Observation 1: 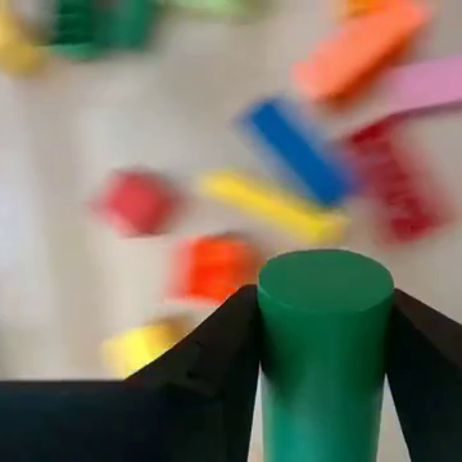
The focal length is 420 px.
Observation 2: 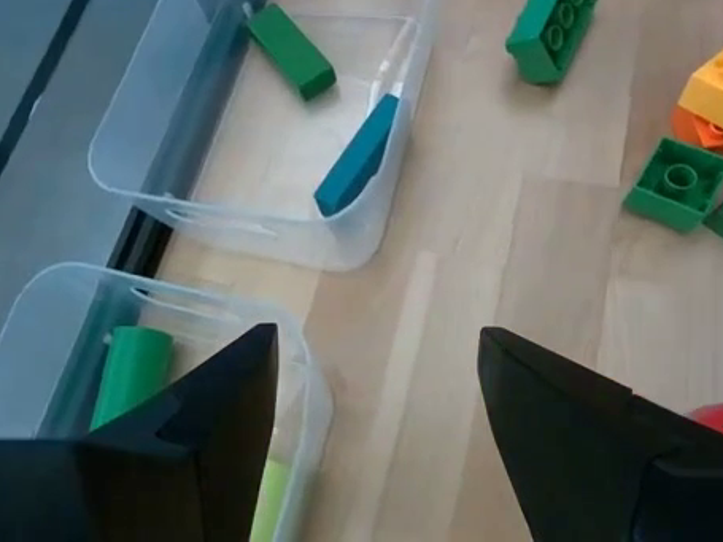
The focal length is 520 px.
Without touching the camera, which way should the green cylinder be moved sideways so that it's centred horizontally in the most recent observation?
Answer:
right
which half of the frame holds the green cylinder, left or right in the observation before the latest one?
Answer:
right
